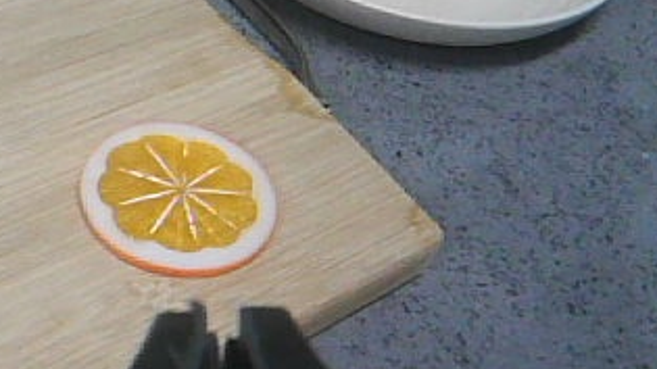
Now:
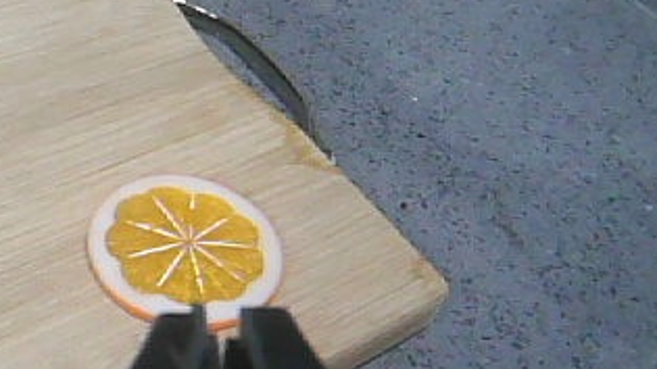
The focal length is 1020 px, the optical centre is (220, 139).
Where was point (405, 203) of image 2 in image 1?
[401, 151]
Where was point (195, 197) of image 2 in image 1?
[187, 144]
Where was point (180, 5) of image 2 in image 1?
out of view
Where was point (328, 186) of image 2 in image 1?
[323, 134]
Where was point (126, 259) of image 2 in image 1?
[118, 206]
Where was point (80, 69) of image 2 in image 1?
[71, 17]
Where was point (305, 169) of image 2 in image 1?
[300, 118]
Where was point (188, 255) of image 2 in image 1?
[181, 202]
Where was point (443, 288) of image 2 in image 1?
[437, 236]
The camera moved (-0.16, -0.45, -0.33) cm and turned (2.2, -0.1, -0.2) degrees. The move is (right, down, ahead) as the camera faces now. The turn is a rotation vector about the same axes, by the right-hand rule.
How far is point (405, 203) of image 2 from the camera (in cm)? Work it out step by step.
Match in image 1: (401, 151)
Lens distortion: small
Without the rotation = (401, 151) rotated by (-2.2, 0.1, 0.2) degrees = (403, 191)
Parallax in y = 191 − 203 = -12 px
Pixels from centre = 191 − 139 = 52 px
Depth = (focal length × move down − pixels from centre × move ahead) / parallax = (1020 × (-0.45) − 52 × (-0.33)) / (-12) = (-459 − (-17.16)) / (-12) = -441.84 / (-12) = 36.8 cm
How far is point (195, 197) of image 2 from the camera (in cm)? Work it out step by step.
Match in image 1: (187, 144)
Lens distortion: small
Without the rotation = (187, 144) rotated by (-2.2, 0.1, 0.2) degrees = (189, 183)
Parallax in y = 183 − 197 = -14 px
Pixels from centre = 183 − 139 = 44 px
Depth = (focal length × move down − pixels from centre × move ahead) / parallax = (1020 × (-0.45) − 44 × (-0.33)) / (-14) = (-459 − (-14.52)) / (-14) = -444.48 / (-14) = 31.7 cm
